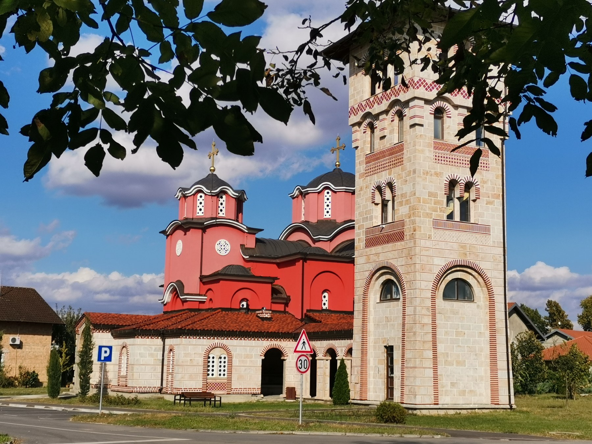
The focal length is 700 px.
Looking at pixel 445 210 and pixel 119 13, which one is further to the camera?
pixel 445 210

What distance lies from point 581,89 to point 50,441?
13.4 m

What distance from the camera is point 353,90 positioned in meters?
28.1

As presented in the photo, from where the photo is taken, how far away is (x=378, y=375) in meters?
25.2

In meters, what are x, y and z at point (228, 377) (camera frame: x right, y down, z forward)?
(-2.98, 6.87, 31.02)

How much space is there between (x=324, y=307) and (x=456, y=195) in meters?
14.7

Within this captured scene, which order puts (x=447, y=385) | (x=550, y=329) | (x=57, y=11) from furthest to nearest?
(x=550, y=329) → (x=447, y=385) → (x=57, y=11)

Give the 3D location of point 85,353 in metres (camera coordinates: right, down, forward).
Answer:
(-9.52, 5.96, 31.67)

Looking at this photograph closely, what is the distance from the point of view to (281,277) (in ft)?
128

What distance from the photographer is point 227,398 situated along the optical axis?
3072cm

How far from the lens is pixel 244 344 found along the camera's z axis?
104 feet

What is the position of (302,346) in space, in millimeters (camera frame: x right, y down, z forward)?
(150, 3076, 17250)

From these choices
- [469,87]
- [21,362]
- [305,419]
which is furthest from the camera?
[21,362]

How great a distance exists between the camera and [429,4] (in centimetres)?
764

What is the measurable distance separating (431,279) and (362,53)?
29.4 feet

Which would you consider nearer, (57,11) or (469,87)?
(57,11)

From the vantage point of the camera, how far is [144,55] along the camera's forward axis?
3.70 meters

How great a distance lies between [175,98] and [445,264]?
2141 cm

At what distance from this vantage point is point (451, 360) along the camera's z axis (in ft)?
78.0

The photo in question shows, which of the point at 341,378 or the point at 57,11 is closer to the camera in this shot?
the point at 57,11

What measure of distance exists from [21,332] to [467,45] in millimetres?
36089

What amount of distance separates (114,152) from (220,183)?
36540 millimetres

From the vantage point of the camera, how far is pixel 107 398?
28.8 m
